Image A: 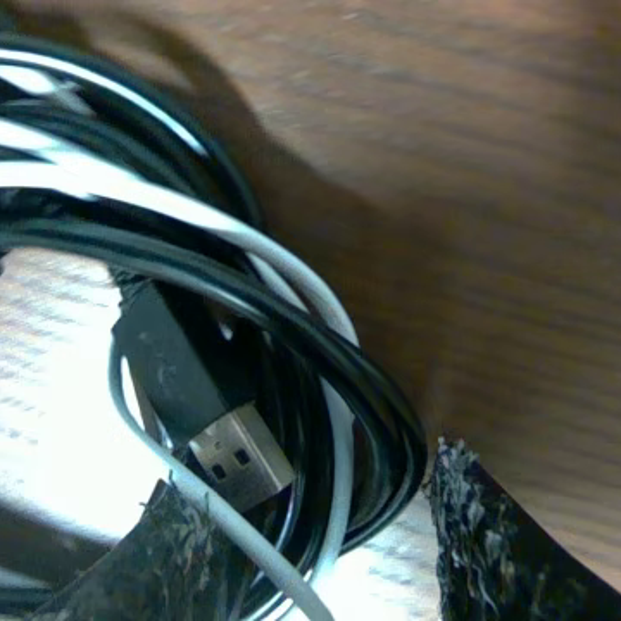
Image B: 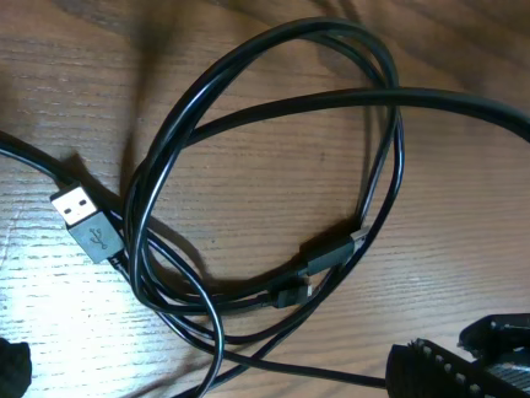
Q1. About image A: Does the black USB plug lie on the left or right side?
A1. left

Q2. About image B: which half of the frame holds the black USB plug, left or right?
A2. left

